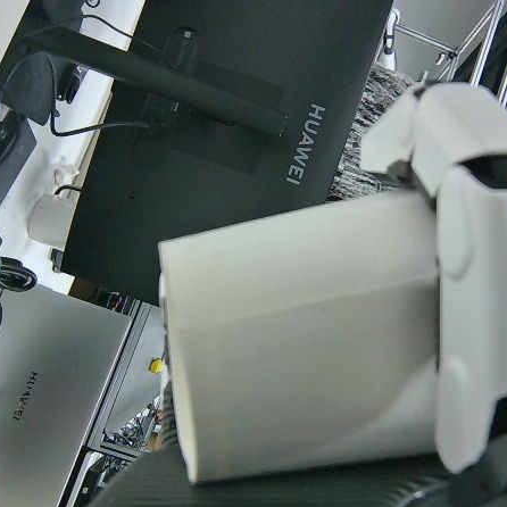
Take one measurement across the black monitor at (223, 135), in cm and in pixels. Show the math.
True size: about 31.3 cm
Edges: (113, 98), (333, 173)
Apparent size = sqrt((333 - 113)^2 + (173 - 98)^2) = 232 px
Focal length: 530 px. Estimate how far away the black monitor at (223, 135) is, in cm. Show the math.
Depth = focal length * true size / apparent size = 530 * 31.3 / 232 = 71.5 cm
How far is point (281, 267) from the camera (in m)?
0.096
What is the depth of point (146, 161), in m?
0.700
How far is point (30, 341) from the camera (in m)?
0.789
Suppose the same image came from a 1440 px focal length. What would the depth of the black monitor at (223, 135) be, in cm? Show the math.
Depth = focal length * true size / apparent size = 1440 * 31.3 / 232 = 194.3 cm
